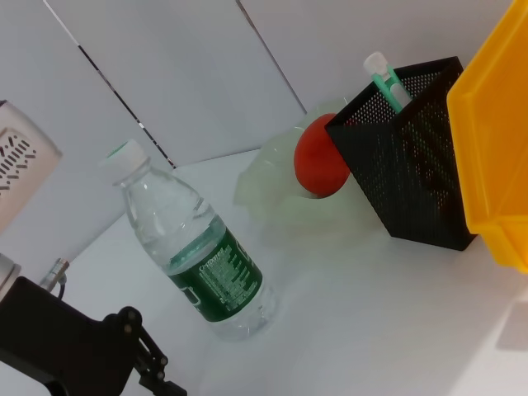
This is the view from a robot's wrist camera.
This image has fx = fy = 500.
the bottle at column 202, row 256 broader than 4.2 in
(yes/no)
No.

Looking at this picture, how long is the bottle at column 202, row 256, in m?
About 0.177 m.

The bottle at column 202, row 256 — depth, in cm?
About 36.7 cm.

